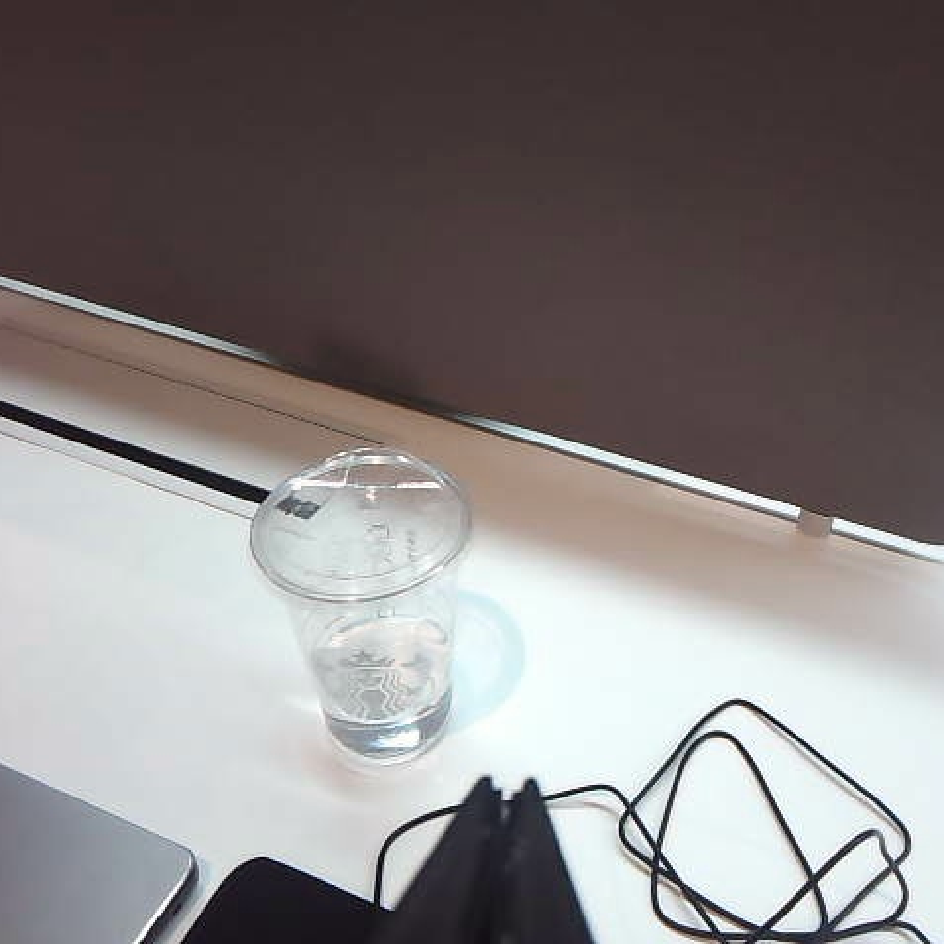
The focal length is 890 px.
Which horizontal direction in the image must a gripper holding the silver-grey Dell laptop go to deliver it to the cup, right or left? right
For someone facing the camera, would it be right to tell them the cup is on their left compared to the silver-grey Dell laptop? yes
